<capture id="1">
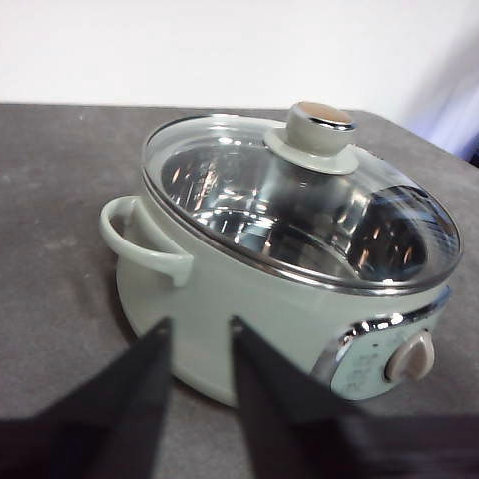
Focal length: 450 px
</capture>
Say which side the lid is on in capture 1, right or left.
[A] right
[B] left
[A]
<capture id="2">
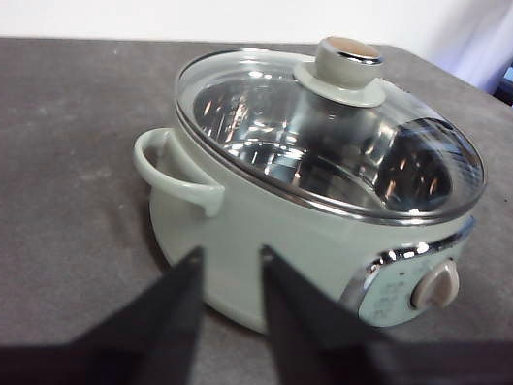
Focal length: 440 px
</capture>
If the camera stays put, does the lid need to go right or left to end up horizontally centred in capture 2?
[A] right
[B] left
[B]
